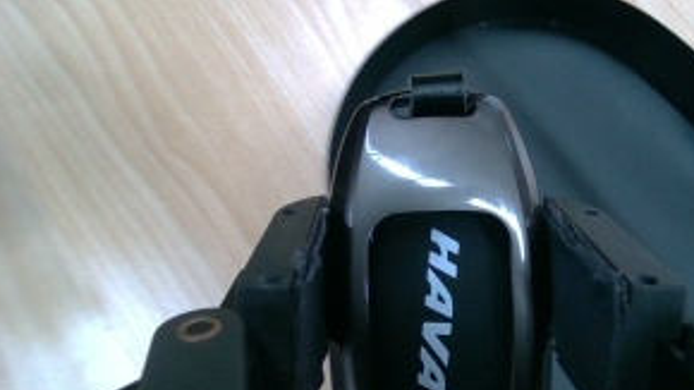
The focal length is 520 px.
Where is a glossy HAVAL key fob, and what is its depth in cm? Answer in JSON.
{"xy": [439, 331], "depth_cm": 8.2}
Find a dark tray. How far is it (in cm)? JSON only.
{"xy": [654, 147], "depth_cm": 22.0}
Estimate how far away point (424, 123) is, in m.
0.09
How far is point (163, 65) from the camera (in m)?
0.26
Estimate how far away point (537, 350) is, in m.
0.08
